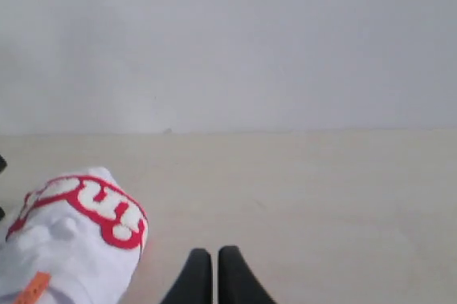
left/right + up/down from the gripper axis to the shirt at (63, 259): 12.5 cm to the left and 11.3 cm down
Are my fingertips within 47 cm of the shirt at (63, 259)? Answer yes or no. yes
